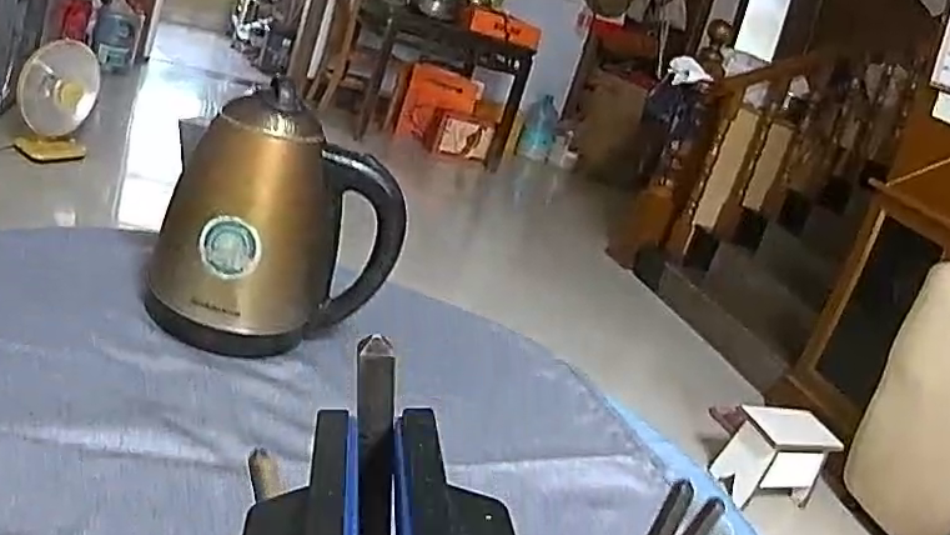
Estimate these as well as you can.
Please work out how wide the bronze electric kettle at pixel x=241, y=270 is.
A) 0.424 m
B) 1.627 m
C) 0.831 m
D) 0.217 m
D) 0.217 m
Where along the depth axis is the bronze electric kettle at pixel x=241, y=270, counting from the camera?
A) 0.629 m
B) 1.248 m
C) 0.317 m
D) 0.160 m
A) 0.629 m
I want to know how far the bronze electric kettle at pixel x=241, y=270 is from the white stool at pixel x=783, y=445.
A) 1.629 m
B) 3.133 m
C) 11.586 m
D) 6.024 m
A) 1.629 m
